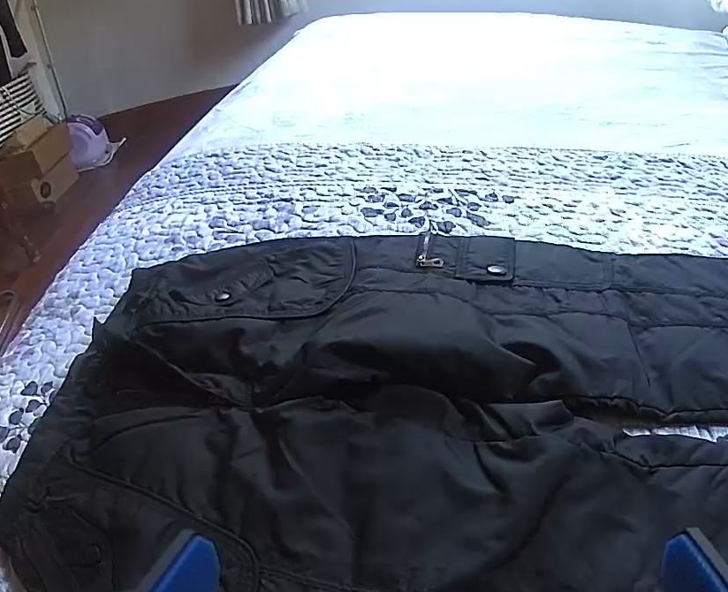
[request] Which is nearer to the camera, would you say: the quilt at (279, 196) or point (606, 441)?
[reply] Point (606, 441).
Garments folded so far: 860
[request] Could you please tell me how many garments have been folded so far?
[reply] 860 garments
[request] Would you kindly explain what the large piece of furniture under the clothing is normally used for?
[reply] It is normally used for sleeping or resting on.
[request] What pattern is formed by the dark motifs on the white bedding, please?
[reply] Leafy sprigs
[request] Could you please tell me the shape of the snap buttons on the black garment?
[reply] Round
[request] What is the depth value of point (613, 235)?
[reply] Around 49.3 centimetres.
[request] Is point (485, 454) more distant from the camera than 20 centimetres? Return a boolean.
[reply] True
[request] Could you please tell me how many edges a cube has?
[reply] Twelve edges
